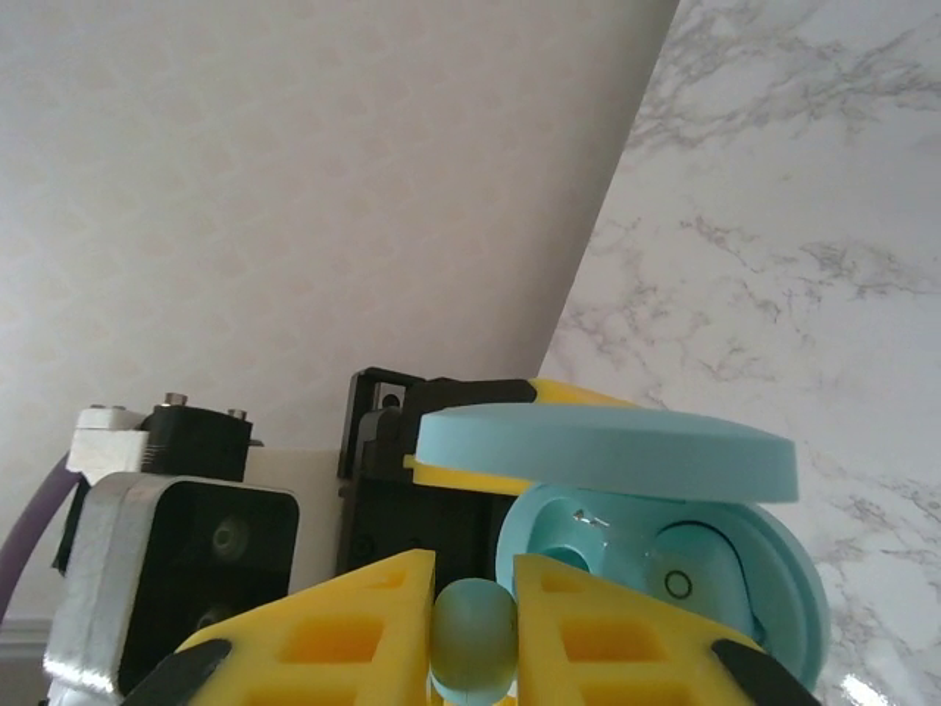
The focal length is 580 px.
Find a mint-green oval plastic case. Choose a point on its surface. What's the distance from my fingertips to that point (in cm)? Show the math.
Where the fingertips would meet: pixel (473, 578), depth ≈ 9.3 cm
Mint-green oval plastic case: pixel (649, 493), depth ≈ 6.7 cm
Ahead = object depth - fingertip depth = 6.7 - 9.3 = -2.6 cm
Right of the fingertips ≈ 2.0 cm
Down from the fingertips ≈ -2.0 cm
Total distance = √(ahead² + right² + down²) = √((-2.6)² + 2.0² + (-2.0)²) = 3.8 cm
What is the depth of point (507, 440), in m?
0.077
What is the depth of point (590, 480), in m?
0.069
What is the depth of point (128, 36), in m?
0.514
